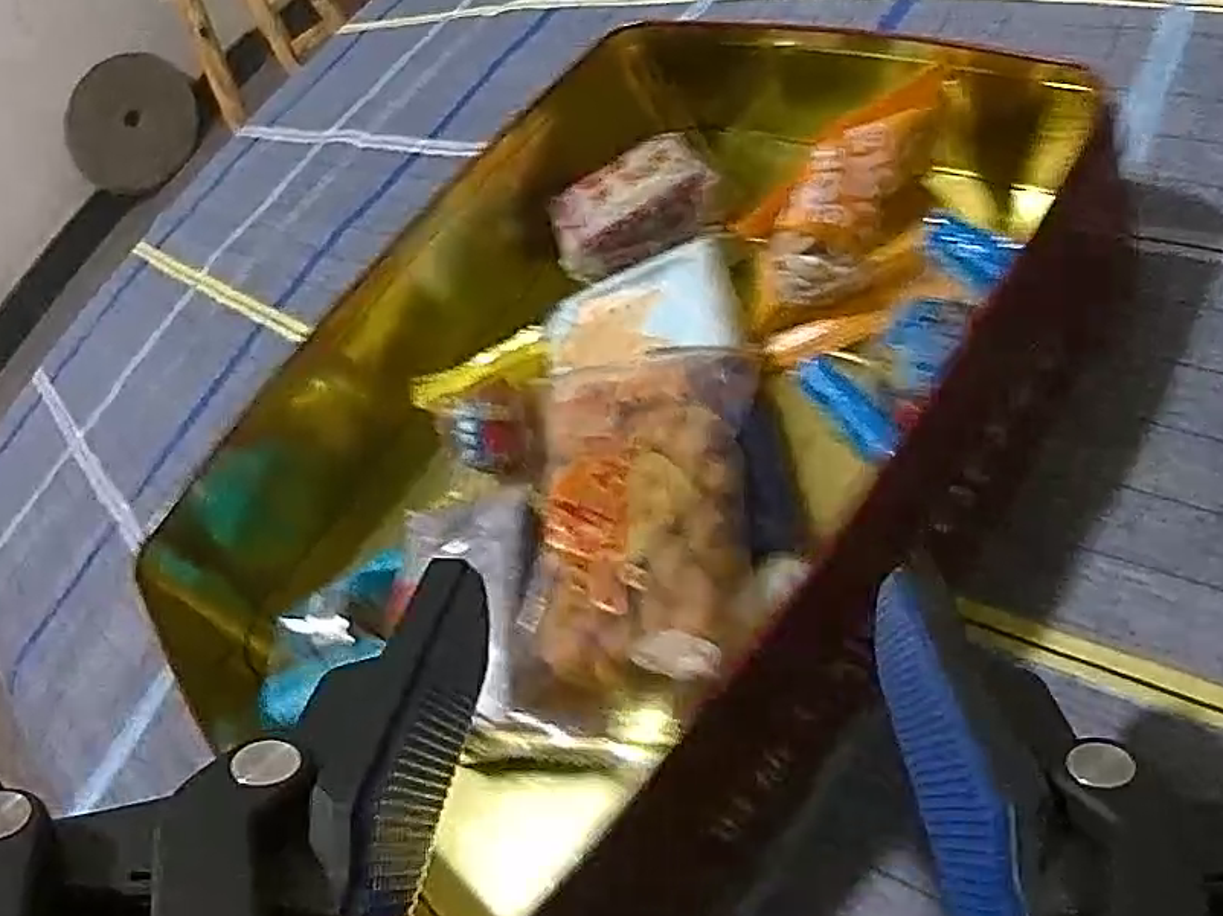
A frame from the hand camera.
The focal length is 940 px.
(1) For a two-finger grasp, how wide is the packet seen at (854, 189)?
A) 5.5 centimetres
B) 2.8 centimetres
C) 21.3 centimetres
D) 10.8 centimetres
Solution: B) 2.8 centimetres
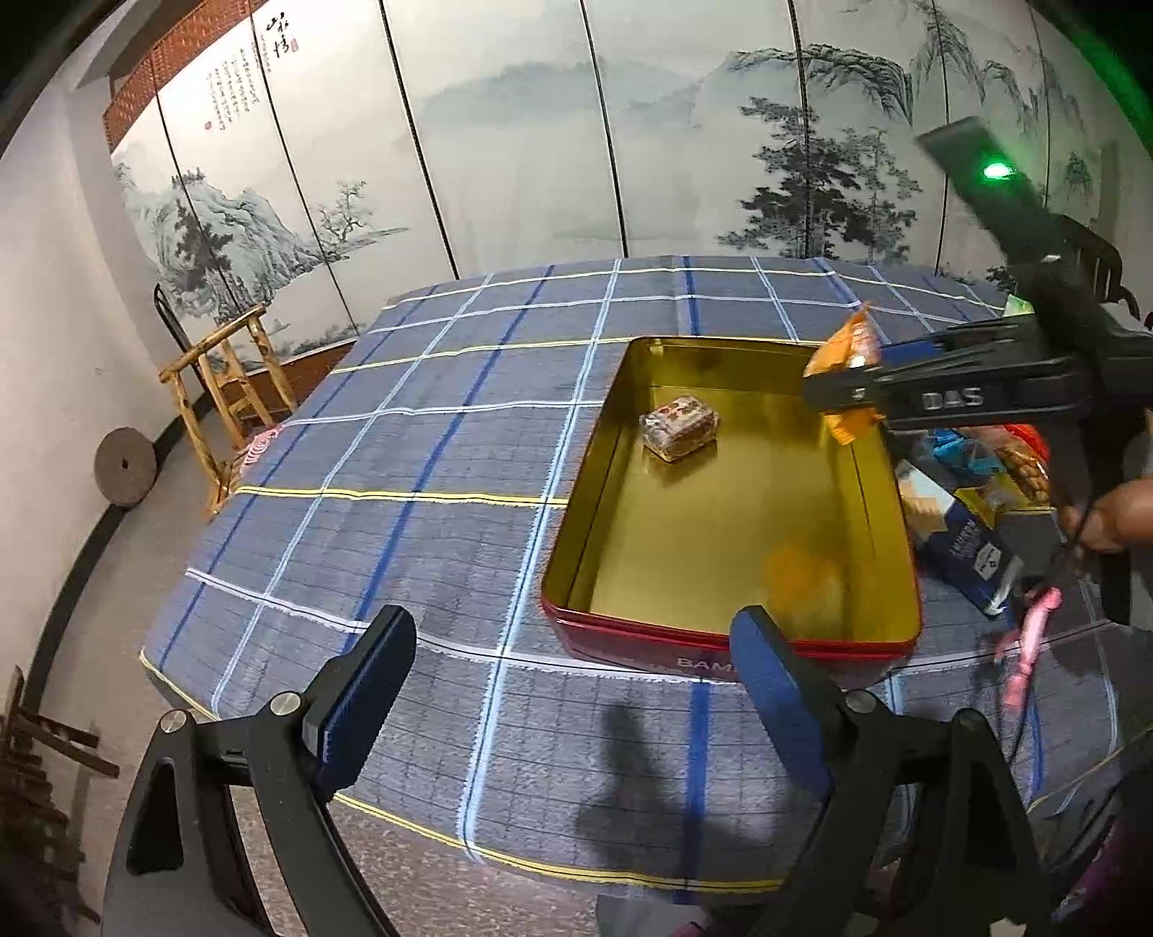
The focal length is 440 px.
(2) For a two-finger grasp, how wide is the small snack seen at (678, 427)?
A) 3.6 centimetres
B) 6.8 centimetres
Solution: A) 3.6 centimetres
